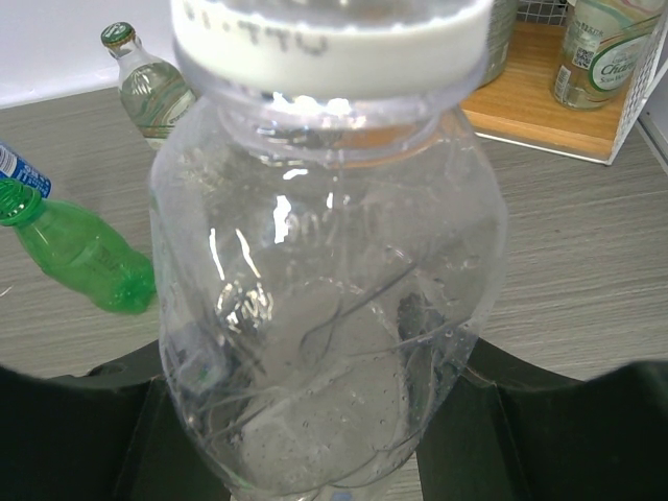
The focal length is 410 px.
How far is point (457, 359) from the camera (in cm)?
8.4
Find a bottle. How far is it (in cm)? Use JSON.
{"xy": [75, 247], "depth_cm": 30.0}
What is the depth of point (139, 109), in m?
0.372
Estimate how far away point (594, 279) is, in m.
0.335
